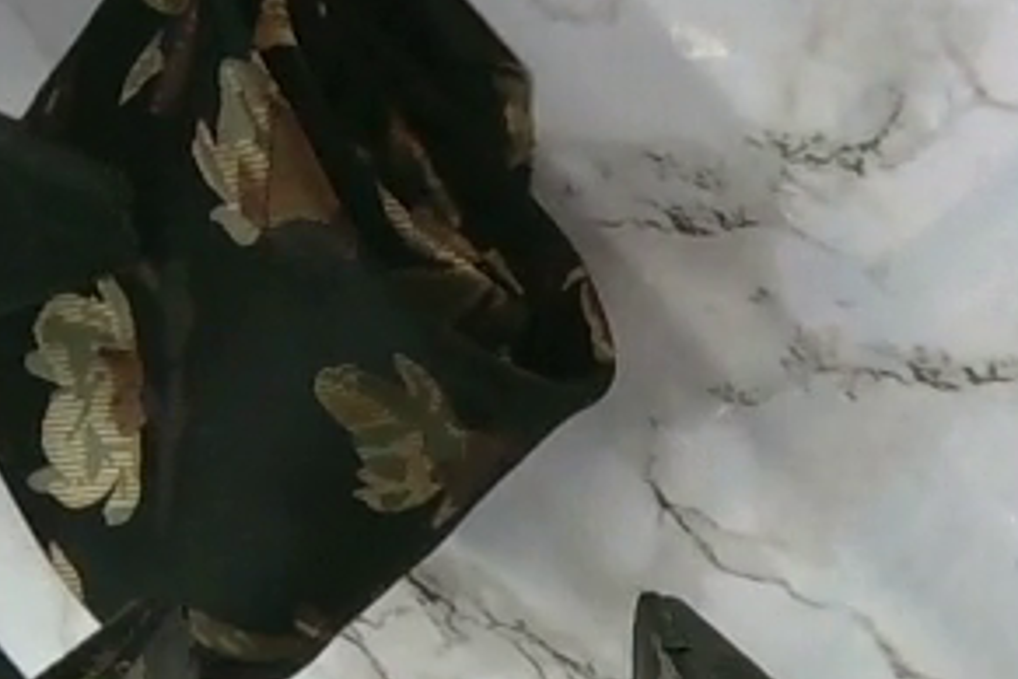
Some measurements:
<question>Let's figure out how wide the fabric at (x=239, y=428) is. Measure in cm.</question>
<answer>Around 9.5 cm</answer>
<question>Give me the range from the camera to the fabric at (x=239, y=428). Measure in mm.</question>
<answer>Around 166 mm</answer>
